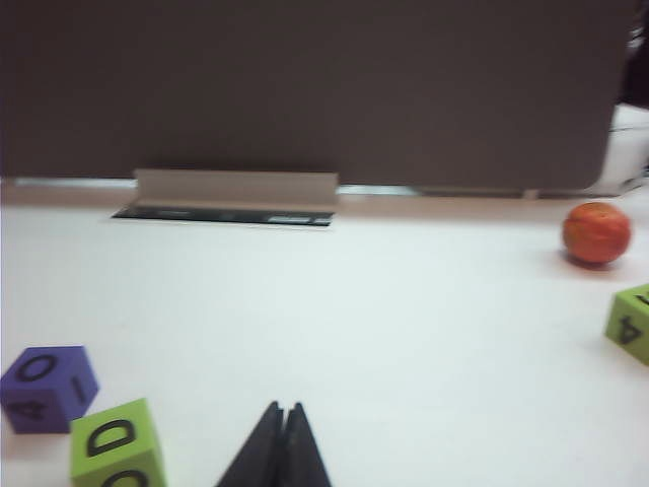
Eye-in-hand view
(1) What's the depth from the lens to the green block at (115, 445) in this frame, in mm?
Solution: ~307mm
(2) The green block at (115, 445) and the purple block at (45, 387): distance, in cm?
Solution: ~9.4cm
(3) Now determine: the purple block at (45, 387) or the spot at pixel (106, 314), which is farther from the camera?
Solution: the spot at pixel (106, 314)
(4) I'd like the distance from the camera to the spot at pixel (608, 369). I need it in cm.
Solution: ~41.8cm
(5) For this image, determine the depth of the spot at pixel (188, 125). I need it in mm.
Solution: ~801mm
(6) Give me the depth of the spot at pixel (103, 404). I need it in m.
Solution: ~0.405m
